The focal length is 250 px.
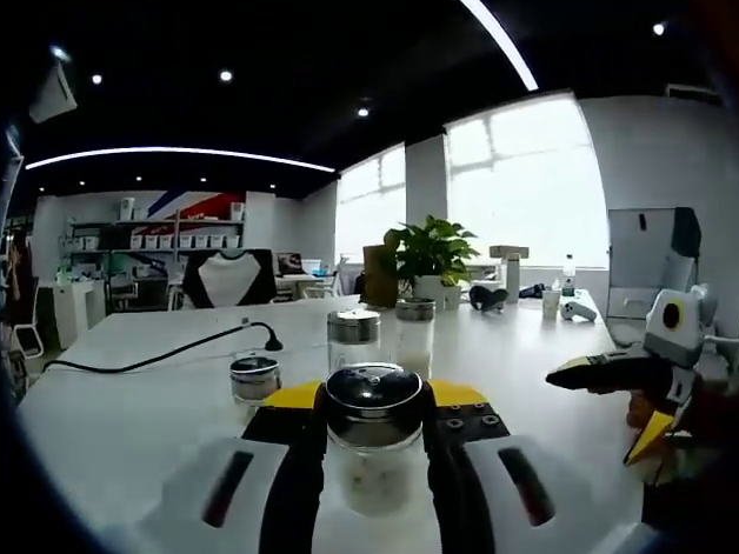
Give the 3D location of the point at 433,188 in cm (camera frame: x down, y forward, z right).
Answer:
(-104.5, 273.1, 75.5)

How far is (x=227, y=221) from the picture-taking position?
4148 millimetres

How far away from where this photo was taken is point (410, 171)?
2996mm

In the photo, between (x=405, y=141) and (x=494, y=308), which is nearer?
(x=494, y=308)

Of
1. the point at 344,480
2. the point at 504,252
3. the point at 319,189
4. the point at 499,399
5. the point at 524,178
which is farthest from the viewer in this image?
the point at 319,189

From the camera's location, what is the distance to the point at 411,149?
2.948 meters

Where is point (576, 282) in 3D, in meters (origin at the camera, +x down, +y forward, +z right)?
(0.058, 1.616, 1.814)

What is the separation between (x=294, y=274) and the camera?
3193 millimetres

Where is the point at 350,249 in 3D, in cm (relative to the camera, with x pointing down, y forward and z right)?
(-44.7, 407.4, -32.2)

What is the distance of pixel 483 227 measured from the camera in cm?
233.8

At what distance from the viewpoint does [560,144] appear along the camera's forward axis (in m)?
1.551

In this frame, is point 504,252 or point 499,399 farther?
point 504,252

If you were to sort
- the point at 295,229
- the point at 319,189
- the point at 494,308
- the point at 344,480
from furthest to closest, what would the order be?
the point at 295,229, the point at 319,189, the point at 494,308, the point at 344,480

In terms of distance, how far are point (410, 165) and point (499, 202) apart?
1.335 meters

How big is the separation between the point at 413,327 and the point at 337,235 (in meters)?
4.183

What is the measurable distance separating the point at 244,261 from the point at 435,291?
34.00 inches

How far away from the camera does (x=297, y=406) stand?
3.49 inches

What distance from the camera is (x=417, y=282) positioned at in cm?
92.3

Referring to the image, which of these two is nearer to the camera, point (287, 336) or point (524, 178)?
point (287, 336)

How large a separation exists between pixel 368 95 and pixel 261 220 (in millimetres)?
3350

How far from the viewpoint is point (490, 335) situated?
537 mm

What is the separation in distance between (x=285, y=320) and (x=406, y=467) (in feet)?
2.085

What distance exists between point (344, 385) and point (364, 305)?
929mm
